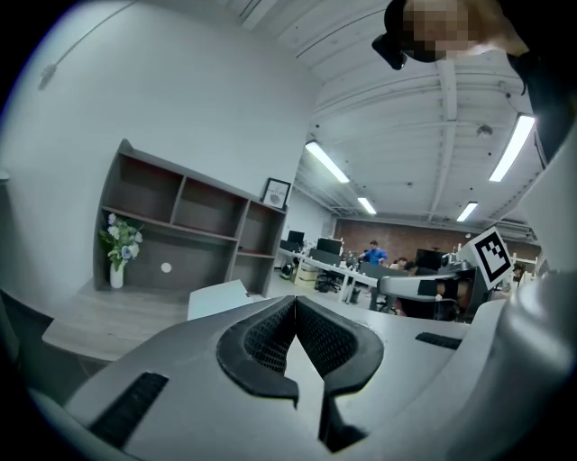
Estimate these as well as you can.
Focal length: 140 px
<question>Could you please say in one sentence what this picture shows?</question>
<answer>A wide-angle view from a gripper shows its dark jaws in front of a desk with shelves against a pale wall, with people and computer monitors in a large office-like room behind.</answer>
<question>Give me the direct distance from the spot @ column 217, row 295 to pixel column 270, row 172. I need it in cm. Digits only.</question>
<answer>78.5</answer>
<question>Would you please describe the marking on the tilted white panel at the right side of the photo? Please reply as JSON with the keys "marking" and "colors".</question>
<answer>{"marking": "square grid-like code", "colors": ["black", "white"]}</answer>
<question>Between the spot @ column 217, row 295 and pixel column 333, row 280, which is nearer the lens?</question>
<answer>spot @ column 217, row 295</answer>
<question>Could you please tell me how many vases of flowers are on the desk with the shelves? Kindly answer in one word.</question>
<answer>One</answer>
